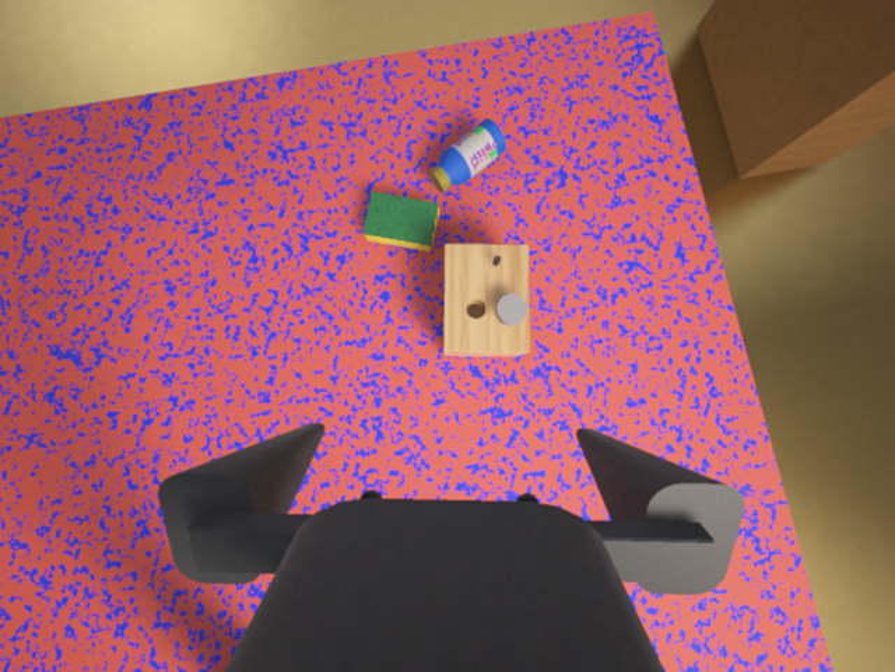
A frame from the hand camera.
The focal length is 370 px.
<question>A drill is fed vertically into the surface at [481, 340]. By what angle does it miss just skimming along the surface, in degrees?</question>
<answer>90</answer>
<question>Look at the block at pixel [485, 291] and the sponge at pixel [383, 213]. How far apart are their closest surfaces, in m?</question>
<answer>0.03</answer>
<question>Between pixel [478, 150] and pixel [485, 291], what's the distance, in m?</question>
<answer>0.19</answer>
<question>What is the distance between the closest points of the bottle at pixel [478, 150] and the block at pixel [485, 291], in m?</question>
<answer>0.09</answer>
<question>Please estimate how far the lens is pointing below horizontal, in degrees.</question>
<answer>83</answer>
